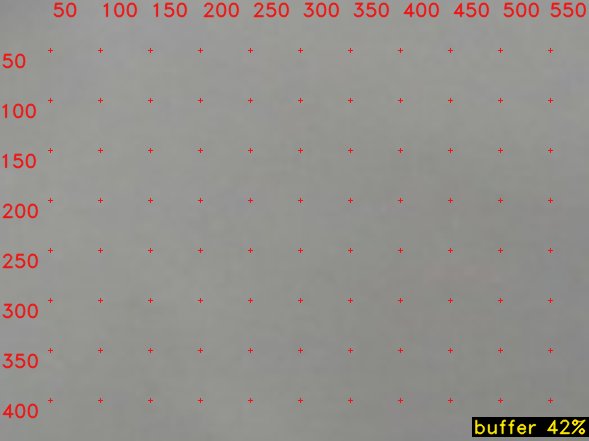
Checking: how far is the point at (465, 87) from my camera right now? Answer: ~20.2 cm
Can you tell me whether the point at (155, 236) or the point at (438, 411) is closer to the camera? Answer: the point at (438, 411)
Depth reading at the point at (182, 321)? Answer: ~17.4 cm
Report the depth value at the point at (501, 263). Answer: ~17.4 cm
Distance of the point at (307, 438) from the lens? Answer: ~15.7 cm
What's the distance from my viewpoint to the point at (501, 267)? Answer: ~17.3 cm
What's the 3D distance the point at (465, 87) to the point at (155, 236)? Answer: ~7.0 cm
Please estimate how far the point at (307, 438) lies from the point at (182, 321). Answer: ~3.3 cm
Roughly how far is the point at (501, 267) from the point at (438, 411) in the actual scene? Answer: ~3.1 cm
